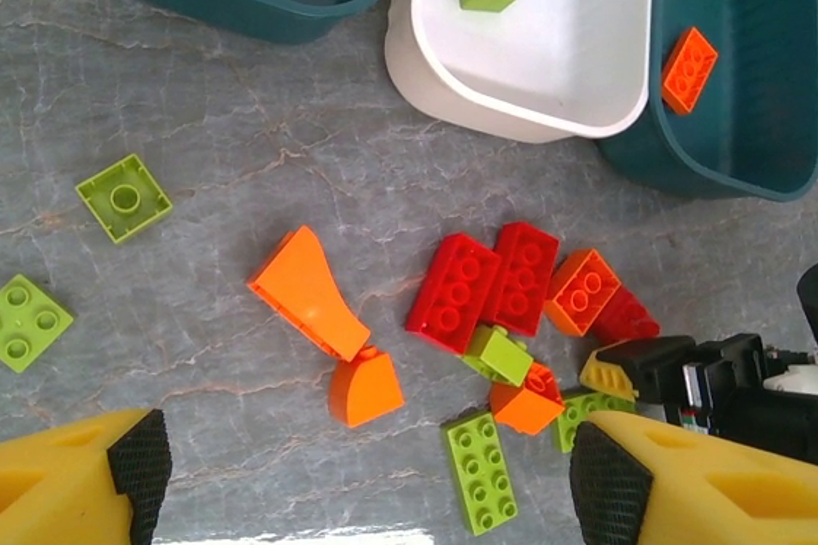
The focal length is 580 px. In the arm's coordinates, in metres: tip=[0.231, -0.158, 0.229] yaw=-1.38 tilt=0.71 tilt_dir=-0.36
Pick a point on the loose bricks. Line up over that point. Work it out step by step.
Loose bricks: pixel (516, 327)
Going straight down, the gripper lands at: (200, 351)
Offset right in the picture ≈ 0.178 m
Offset up in the picture ≈ 0.008 m
Picture right, in the arm's axes = (cos(yaw), sin(yaw)) = (cos(-1.38), sin(-1.38)) = (0.190, -0.982)
Picture up, in the arm's axes = (-sin(yaw), cos(yaw)) = (0.982, 0.190)
Move = offset right × picture right + offset up × picture up = 0.178 × (0.190, -0.982) + 0.008 × (0.982, 0.190) = (0.042, -0.173) m
Goal = tip + move = (0.231, -0.158) + (0.042, -0.173) = (0.273, -0.331) m
Length of the move = √(0.042² + (-0.173)²) = 0.178 m
Lined up before the move (within 0.02 m)? 0.178 ≥ 0.02, so no
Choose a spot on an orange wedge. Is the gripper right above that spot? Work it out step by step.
Orange wedge: pixel (301, 295)
Going straight down, the gripper lands at: (200, 351)
Offset right in the picture ≈ 0.044 m
Offset up in the picture ≈ 0.028 m
Picture right, in the arm's axes = (cos(yaw), sin(yaw)) = (cos(-1.38), sin(-1.38)) = (0.190, -0.982)
Picture up, in the arm's axes = (-sin(yaw), cos(yaw)) = (0.982, 0.190)
Move = offset right × picture right + offset up × picture up = 0.044 × (0.190, -0.982) + 0.028 × (0.982, 0.190) = (0.036, -0.038) m
Goal = tip + move = (0.231, -0.158) + (0.036, -0.038) = (0.267, -0.196) m
Length of the move = √(0.036² + (-0.038)²) = 0.052 m
Lined up (within 0.02 m)? 0.052 ≥ 0.02, so no
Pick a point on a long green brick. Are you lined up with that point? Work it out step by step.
Long green brick: pixel (477, 472)
Going straight down, the gripper lands at: (200, 351)
Offset right in the picture ≈ 0.155 m
Offset up in the picture ≈ -0.075 m
Picture right, in the arm's axes = (cos(yaw), sin(yaw)) = (cos(-1.38), sin(-1.38)) = (0.190, -0.982)
Picture up, in the arm's axes = (-sin(yaw), cos(yaw)) = (0.982, 0.190)
Move = offset right × picture right + offset up × picture up = 0.155 × (0.190, -0.982) + (-0.075) × (0.982, 0.190) = (-0.044, -0.166) m
Goal = tip + move = (0.231, -0.158) + (-0.044, -0.166) = (0.187, -0.324) m
Length of the move = √((-0.044)² + (-0.166)²) = 0.172 m
Lined up (within 0.02 m)? 0.172 ≥ 0.02, so no
